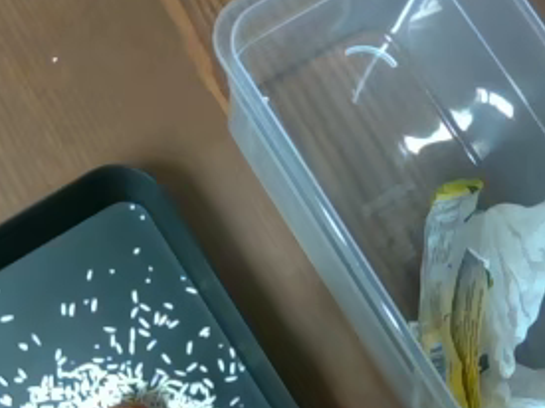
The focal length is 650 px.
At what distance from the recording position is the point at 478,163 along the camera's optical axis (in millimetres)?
377

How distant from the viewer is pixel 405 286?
363 millimetres

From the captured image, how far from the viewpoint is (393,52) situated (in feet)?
1.27

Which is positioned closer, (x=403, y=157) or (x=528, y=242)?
(x=528, y=242)

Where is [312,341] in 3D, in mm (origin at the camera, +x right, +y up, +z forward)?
(21, -76, 350)

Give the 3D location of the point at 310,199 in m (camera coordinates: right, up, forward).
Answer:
(0.015, 0.002, 0.267)

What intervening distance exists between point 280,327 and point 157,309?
0.07 metres

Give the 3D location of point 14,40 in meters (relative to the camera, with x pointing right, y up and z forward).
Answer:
(-0.143, 0.090, 0.360)

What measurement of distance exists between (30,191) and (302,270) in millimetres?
154

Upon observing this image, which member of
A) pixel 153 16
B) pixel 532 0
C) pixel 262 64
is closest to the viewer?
pixel 262 64

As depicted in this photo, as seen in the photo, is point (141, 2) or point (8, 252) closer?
point (8, 252)

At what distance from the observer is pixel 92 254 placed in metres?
0.34

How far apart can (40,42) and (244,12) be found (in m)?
0.15

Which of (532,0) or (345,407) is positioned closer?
(345,407)

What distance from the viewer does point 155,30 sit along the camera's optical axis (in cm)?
37.4

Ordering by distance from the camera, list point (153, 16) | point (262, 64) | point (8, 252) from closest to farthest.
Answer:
point (8, 252) → point (262, 64) → point (153, 16)

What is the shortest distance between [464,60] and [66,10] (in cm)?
22.0

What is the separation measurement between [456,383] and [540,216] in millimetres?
99

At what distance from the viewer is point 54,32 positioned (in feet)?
1.20

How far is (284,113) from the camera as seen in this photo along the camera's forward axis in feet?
1.23

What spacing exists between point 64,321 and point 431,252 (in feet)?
0.63

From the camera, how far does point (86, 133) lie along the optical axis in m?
0.36

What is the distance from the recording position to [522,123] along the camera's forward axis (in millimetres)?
333
